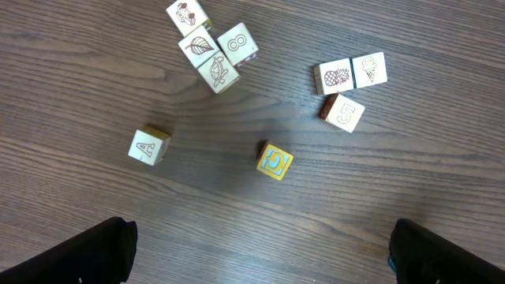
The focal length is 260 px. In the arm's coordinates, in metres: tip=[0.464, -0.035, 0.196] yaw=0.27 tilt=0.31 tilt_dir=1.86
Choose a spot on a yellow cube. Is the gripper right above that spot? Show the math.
Yellow cube: at (276, 158)
Going straight down, the gripper lands at: (254, 146)
Offset right in the image ≈ 0.024 m
Offset up in the image ≈ -0.009 m
Image right, in the arm's axes = (cos(yaw), sin(yaw)) = (cos(0.27), sin(0.27)) = (0.964, 0.267)
Image up, in the arm's axes = (-sin(yaw), cos(yaw)) = (-0.267, 0.964)
Move = offset right × image right + offset up × image up = 0.024 × (0.964, 0.267) + (-0.009) × (-0.267, 0.964) = (0.026, -0.002) m
Target = tip + move = (0.464, -0.035) + (0.026, -0.002) = (0.490, -0.037) m
Length of the move = √(0.026² + (-0.002)²) = 0.026 m
Lined up (within 0.02 m)? 0.026 ≥ 0.02, so no
